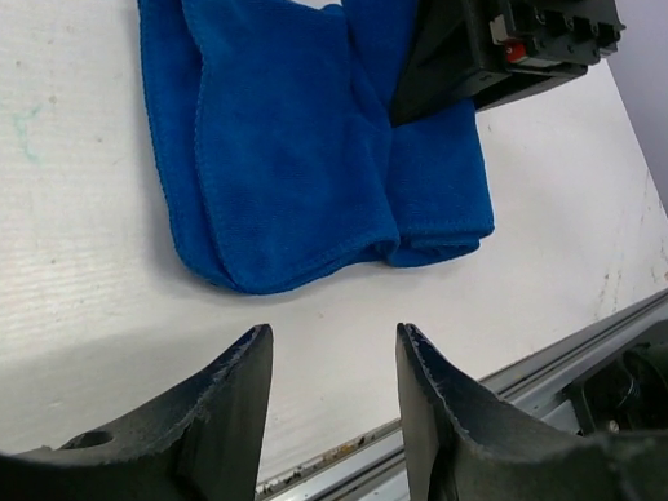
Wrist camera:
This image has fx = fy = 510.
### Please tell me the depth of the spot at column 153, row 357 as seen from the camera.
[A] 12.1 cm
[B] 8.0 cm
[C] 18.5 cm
C

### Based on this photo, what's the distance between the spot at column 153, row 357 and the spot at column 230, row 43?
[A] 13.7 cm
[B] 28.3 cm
A

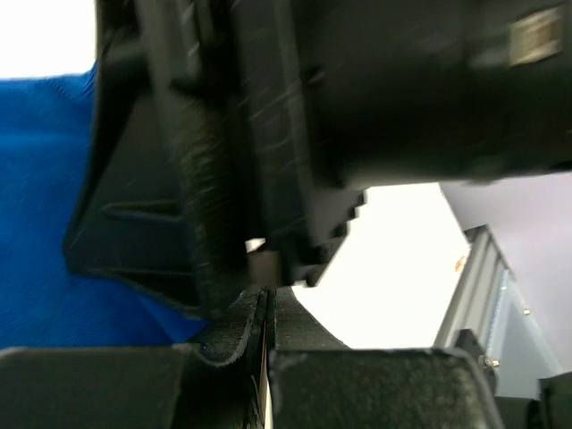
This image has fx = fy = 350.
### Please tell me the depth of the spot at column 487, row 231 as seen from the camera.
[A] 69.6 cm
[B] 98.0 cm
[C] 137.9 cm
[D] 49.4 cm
D

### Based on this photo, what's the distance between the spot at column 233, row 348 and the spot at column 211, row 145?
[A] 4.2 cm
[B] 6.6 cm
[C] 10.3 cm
A

